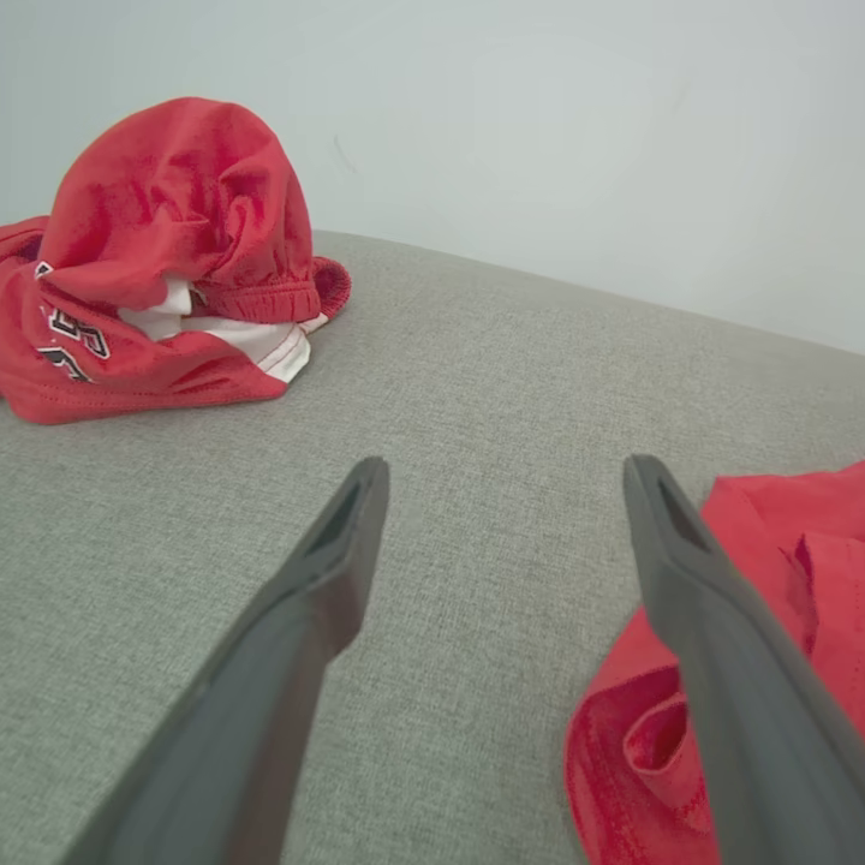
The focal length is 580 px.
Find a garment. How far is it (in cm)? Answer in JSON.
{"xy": [148, 296], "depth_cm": 21.5}
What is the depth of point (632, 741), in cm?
15.0
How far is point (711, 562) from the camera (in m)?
0.085
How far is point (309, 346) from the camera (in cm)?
31.8
